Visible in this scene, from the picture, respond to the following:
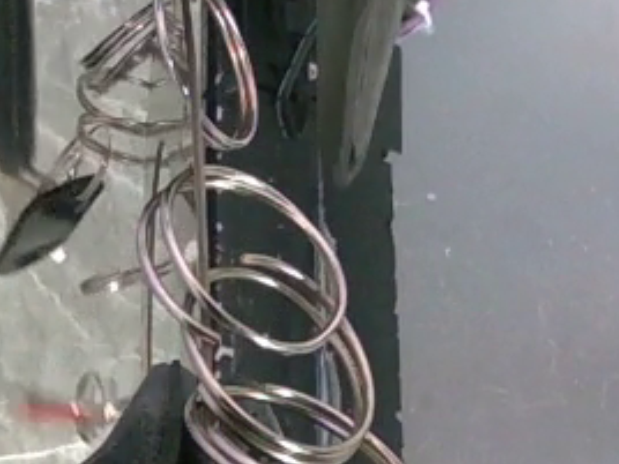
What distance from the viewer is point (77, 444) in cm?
42.3

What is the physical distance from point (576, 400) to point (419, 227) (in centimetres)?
16.1

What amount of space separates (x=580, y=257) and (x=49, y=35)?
1.231ft

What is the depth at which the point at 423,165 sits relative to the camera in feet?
1.927

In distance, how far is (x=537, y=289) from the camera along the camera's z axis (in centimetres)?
62.8

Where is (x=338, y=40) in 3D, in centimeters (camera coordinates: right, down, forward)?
(0.5, -3.1, 16.6)

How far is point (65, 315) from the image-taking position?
43.3cm

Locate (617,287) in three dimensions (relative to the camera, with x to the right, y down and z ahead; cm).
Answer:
(20.6, 3.8, 68.0)

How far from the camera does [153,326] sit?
45.8cm

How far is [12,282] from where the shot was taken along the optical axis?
42.1 centimetres

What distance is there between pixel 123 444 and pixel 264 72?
42.1 centimetres

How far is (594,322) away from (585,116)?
0.143 meters

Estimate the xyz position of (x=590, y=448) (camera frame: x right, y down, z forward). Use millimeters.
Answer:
(175, 137, 628)

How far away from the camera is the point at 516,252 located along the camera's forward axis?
0.622m

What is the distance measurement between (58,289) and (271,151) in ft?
0.461

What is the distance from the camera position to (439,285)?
22.60 inches

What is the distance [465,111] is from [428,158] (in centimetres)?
5.0

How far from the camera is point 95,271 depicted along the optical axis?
0.445 meters
